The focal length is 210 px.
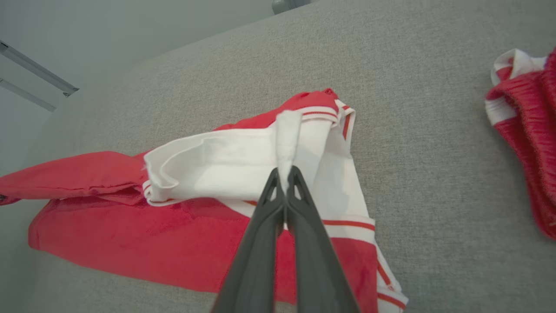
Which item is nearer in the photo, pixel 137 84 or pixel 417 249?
pixel 417 249

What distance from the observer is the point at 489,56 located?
0.166 meters

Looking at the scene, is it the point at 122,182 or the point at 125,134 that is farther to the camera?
the point at 125,134

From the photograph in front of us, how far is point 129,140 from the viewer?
28.8 cm

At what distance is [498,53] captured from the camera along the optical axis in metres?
0.165

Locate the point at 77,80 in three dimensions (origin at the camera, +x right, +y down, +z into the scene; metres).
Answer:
(-0.851, -0.331, 0.884)

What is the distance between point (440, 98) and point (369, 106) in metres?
0.053

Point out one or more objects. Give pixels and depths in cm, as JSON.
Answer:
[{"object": "garment", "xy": [226, 161], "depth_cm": 14.4}]

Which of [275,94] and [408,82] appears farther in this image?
[275,94]

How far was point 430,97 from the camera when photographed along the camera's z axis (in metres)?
0.168

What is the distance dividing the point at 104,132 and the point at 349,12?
386 mm

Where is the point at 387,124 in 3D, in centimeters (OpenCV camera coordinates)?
(8.9, -2.6, 17.0)

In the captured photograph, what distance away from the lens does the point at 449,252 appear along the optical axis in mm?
126

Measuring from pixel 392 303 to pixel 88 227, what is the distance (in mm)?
307

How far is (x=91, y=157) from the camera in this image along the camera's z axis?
0.766 ft

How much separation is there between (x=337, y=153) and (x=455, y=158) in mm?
79

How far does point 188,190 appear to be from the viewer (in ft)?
0.471

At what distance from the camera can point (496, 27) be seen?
0.578 ft
